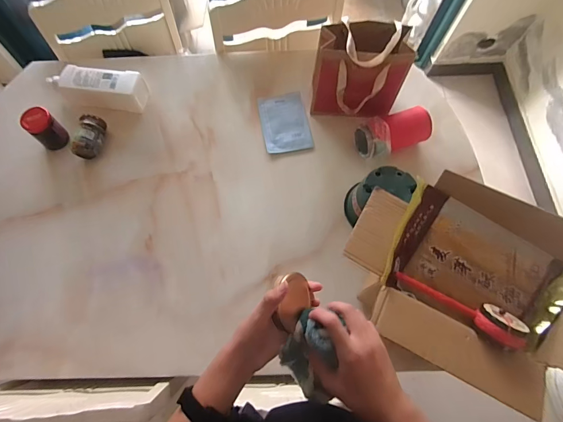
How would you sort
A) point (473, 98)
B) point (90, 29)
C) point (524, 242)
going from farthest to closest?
1. point (473, 98)
2. point (90, 29)
3. point (524, 242)

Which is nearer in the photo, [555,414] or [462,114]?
[555,414]

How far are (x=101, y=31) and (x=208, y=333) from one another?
0.923 meters

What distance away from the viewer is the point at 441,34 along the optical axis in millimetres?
1741

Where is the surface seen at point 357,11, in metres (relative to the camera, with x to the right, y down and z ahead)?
(0.442, -1.179, 2.024)

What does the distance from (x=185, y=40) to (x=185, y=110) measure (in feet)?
4.525

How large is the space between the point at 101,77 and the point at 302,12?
0.560 m

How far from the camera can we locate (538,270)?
0.564m

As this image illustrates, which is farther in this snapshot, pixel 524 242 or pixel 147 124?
pixel 147 124

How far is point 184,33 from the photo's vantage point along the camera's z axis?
1962mm

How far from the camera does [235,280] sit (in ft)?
2.405

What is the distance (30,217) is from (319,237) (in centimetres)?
68.5

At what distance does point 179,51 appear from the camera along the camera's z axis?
106.4 cm

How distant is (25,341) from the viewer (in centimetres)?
66.0

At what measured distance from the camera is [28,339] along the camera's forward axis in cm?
66.2

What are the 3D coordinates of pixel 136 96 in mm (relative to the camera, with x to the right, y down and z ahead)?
(-368, -292, 824)

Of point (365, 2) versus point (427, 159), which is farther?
point (365, 2)

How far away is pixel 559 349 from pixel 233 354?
0.487 meters

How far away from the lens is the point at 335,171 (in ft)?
2.694

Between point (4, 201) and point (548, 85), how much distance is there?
84.14 inches

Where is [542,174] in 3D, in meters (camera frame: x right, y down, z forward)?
(1.195, -0.171, 1.657)

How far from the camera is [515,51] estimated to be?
1746mm

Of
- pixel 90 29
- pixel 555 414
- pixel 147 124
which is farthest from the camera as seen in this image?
pixel 555 414
